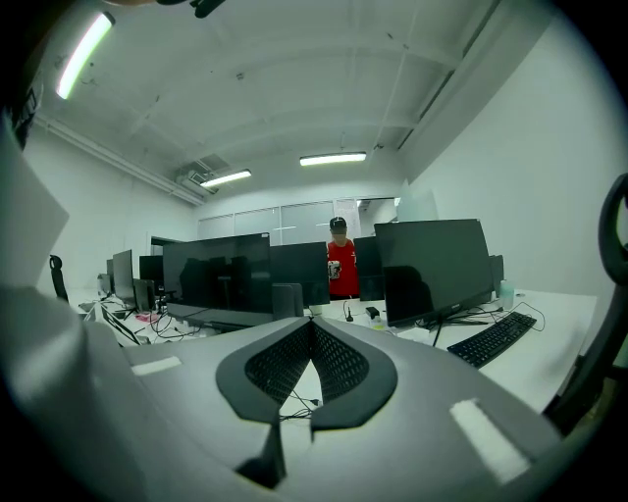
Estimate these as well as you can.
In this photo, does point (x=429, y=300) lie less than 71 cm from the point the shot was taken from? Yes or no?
Yes.
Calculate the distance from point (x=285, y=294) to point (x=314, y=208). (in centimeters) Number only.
268
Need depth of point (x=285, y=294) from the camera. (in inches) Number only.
23
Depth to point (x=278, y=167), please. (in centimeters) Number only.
323
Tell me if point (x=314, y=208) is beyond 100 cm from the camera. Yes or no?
Yes.
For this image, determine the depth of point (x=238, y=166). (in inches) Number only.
130
